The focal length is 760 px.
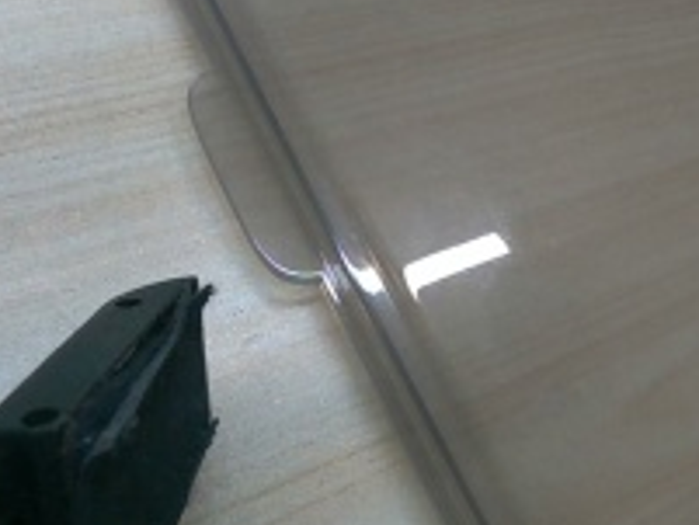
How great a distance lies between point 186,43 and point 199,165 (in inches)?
0.99

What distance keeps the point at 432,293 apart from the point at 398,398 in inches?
0.80

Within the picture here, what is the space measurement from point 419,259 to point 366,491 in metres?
0.04

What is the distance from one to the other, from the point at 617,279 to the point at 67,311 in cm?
9.9

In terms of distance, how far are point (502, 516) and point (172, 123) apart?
88mm

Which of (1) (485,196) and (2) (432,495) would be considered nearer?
(2) (432,495)

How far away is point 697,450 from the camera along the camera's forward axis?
0.14m

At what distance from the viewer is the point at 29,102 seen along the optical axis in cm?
13.1

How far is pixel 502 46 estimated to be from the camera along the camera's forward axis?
16.2cm

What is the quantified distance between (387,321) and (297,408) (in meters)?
0.02

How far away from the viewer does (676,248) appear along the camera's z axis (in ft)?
0.50

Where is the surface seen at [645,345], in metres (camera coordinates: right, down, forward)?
(0.057, 0.016, 0.141)

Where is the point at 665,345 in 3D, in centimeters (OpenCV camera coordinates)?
(6.2, 1.6, 14.2)

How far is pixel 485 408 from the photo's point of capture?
0.13 metres

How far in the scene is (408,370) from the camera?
0.13m

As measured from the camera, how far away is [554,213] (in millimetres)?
147

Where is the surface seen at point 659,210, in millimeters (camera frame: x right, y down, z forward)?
(66, -11, 155)

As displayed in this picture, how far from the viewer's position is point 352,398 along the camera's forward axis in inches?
4.86

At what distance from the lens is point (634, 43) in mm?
173
